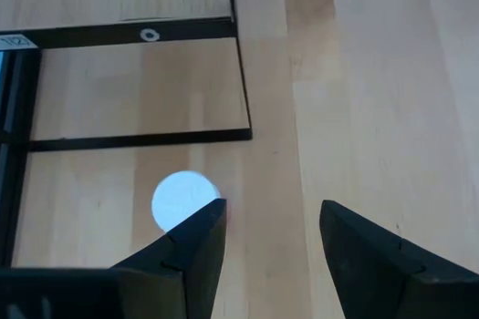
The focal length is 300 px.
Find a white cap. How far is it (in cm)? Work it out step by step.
Position in the image: (184, 198)
Endpoints: (152, 213), (206, 178)
Span in the image = √((206 − 152)² + (213 − 178)²) = 64 px
Real span ≈ 3.6 cm
Distance from the camera = focal length × real span / span in the image = 300 × 3.6 / 64 = 16.9 cm
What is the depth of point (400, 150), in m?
0.25
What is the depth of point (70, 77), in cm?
26.7
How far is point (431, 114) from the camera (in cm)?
25.9
